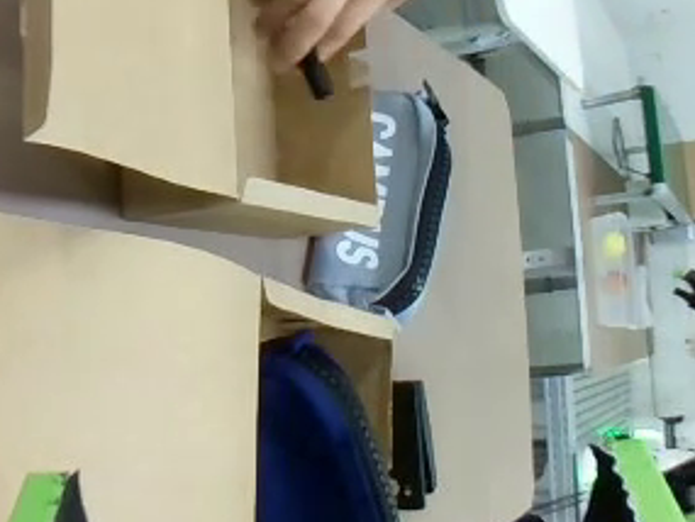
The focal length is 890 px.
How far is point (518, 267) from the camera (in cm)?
119.1
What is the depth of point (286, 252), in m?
0.68
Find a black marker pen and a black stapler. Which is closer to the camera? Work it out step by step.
Black marker pen: at (313, 79), depth ≈ 62.7 cm
Black stapler: at (413, 442), depth ≈ 80.1 cm
Depths: 62.7 < 80.1
Closer to the camera: black marker pen
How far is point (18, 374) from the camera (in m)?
0.34
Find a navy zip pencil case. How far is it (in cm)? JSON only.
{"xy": [320, 501], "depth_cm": 55.4}
